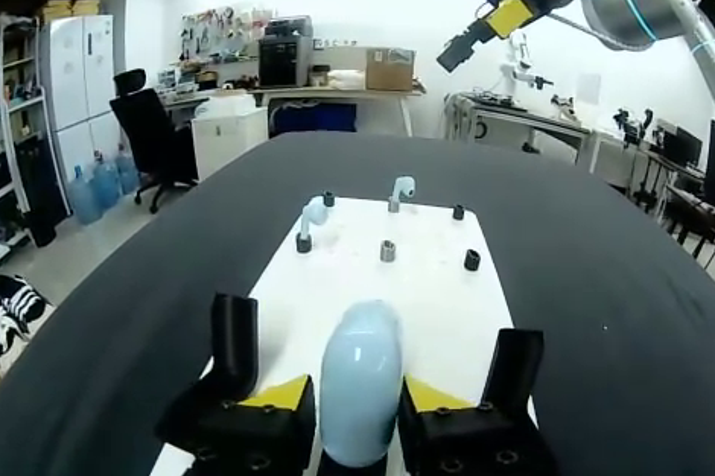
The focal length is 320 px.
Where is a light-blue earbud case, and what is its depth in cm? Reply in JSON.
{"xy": [358, 383], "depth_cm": 8.4}
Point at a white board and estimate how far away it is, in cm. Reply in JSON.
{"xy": [431, 292], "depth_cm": 19.6}
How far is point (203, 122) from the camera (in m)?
1.85
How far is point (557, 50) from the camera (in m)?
2.14
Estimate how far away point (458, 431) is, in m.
0.07
